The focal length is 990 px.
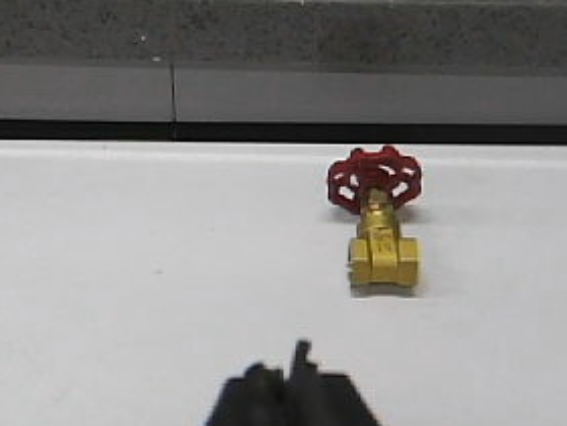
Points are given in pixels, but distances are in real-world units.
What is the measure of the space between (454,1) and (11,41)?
0.246 m

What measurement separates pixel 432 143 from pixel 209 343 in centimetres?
21.4

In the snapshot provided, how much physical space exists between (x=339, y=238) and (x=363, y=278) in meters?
0.043

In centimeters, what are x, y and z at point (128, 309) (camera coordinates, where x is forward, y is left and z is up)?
(48.8, 7.6, -4.7)

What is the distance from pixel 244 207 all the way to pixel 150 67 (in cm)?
9.9

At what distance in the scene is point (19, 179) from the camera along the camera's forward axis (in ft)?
1.863

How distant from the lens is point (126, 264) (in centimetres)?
51.4

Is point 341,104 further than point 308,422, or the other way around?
point 341,104

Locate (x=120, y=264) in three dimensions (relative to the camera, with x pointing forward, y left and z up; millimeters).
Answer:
(514, 85, -27)

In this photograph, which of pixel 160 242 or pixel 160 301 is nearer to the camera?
pixel 160 301

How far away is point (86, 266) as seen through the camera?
512 millimetres

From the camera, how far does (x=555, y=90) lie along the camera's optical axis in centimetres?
58.4

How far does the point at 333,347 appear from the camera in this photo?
0.473 metres

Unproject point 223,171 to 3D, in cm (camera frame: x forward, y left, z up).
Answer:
(57.8, 3.5, 2.4)

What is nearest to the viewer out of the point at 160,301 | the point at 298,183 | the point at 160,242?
the point at 160,301

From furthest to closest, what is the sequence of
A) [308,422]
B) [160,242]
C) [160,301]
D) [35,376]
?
[160,242]
[160,301]
[35,376]
[308,422]

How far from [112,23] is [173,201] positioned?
0.339 ft

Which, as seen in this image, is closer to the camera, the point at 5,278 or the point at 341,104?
the point at 5,278

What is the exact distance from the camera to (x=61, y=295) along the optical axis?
0.496m

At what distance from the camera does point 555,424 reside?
0.440 metres

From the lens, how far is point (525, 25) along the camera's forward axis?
0.545 metres

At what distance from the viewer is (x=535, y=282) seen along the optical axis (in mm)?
510

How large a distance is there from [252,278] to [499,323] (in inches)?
4.93
